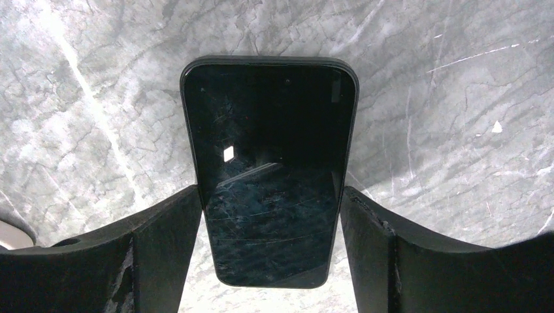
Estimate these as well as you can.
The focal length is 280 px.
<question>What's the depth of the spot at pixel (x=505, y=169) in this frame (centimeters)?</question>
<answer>14.3 cm.</answer>
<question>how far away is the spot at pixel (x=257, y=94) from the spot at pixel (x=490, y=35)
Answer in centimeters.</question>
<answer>9.4 cm.</answer>
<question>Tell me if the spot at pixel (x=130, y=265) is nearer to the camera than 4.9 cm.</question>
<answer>Nope.</answer>
